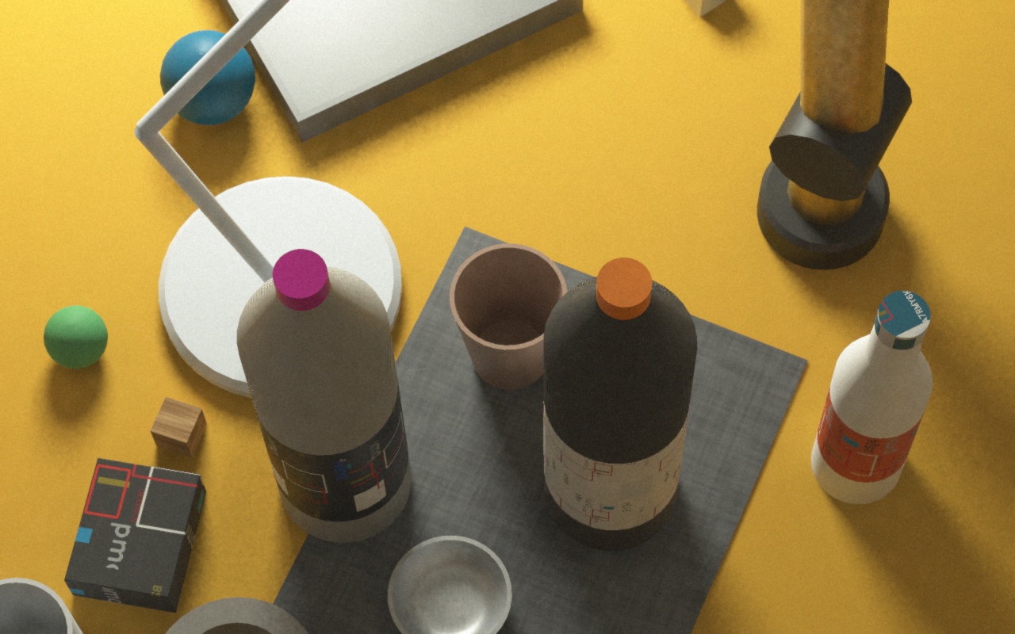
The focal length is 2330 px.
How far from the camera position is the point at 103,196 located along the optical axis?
1.640 meters

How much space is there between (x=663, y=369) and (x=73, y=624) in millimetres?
399

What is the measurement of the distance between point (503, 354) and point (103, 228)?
32.3 centimetres

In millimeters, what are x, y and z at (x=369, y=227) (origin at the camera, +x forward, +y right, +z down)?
(1606, -95, -62)

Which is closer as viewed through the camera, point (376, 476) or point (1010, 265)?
point (376, 476)

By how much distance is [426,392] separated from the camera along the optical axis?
5.152 feet

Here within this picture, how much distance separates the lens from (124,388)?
5.174 feet

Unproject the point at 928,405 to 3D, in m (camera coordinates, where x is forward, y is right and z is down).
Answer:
(1.563, 0.283, 0.059)

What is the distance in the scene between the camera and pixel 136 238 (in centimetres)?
162.5

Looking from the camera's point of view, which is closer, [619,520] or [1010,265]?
[619,520]

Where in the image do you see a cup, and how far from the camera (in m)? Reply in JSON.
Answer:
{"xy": [506, 311], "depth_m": 1.578}

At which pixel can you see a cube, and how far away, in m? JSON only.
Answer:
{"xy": [178, 426], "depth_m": 1.536}

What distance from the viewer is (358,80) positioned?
65.89 inches

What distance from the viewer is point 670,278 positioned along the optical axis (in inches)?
63.22

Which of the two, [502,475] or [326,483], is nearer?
[326,483]

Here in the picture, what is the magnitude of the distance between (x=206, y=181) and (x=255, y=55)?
0.101 meters

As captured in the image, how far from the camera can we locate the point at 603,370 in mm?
1294

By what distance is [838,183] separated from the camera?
1.498 m

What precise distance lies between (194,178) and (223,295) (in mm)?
199
